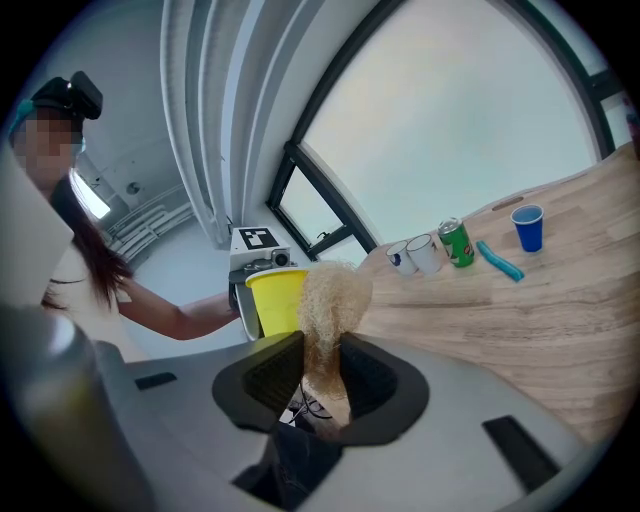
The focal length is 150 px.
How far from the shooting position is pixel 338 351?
0.324 ft

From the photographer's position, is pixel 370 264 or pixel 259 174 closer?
pixel 370 264

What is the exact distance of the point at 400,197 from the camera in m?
0.864

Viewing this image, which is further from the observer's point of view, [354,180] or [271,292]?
[354,180]

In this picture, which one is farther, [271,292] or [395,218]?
[395,218]

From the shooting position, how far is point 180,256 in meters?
1.962

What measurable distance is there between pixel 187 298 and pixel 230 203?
170.7cm

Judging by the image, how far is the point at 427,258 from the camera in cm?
34.7

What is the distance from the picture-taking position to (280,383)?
0.233 feet

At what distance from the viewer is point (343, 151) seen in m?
0.911

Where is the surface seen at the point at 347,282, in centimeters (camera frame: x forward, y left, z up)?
(10.9, -1.9, -1.8)

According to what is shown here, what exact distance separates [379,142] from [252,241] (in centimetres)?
94.8

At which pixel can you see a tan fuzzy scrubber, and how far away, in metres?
(324, 310), 0.103 metres

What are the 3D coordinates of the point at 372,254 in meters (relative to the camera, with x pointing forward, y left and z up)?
(0.815, -0.285, 0.018)

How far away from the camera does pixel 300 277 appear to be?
4.69 inches

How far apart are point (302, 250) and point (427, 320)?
177.0 centimetres

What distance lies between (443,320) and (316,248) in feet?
5.207

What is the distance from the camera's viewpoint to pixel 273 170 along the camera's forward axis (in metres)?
1.308
